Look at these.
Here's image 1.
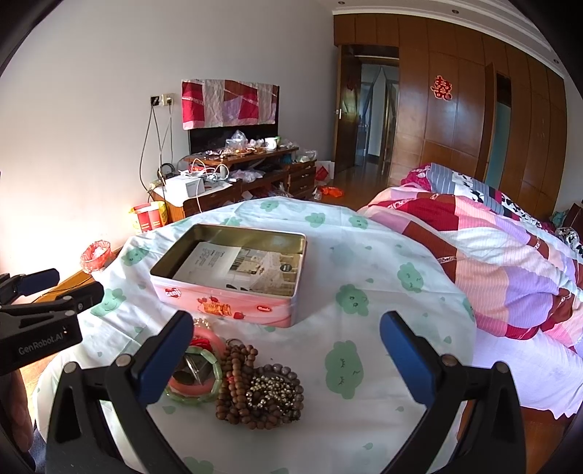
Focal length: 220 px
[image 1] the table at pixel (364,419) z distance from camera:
15.1 cm
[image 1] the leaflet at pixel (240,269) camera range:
34.0 cm
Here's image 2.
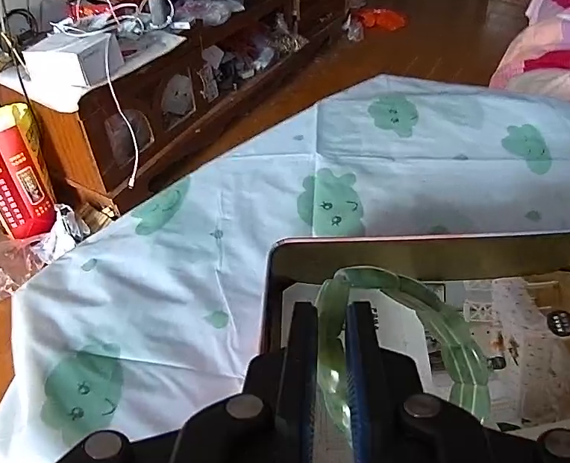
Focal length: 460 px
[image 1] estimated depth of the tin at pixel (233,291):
23.4 cm
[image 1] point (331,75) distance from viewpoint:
230.7 cm
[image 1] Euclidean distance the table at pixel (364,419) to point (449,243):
53.1 cm
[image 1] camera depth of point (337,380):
19.2 cm
